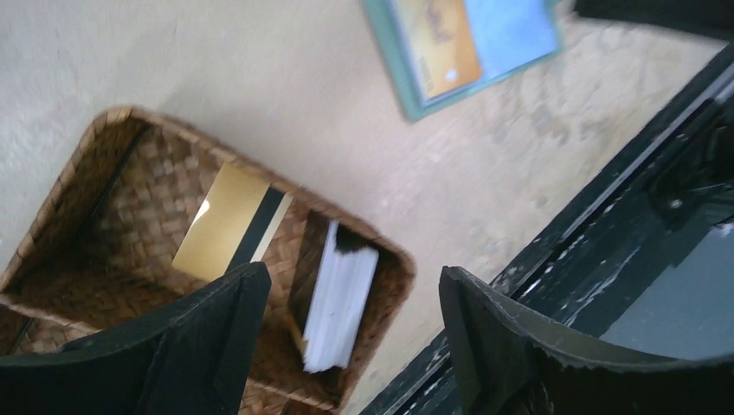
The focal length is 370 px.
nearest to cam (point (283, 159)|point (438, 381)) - Point (283, 159)
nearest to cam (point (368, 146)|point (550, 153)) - Point (368, 146)
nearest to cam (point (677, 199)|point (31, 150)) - Point (31, 150)
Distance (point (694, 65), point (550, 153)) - 0.20 meters
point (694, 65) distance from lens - 0.38 meters
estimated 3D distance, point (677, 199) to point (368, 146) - 0.34 meters
